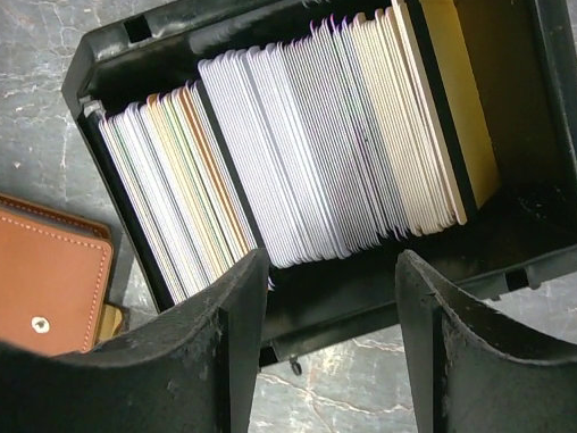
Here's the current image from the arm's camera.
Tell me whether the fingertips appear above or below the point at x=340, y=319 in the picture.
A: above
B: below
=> A
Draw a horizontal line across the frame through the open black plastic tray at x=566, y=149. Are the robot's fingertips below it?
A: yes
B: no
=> A
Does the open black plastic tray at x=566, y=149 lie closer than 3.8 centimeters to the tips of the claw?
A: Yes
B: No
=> B
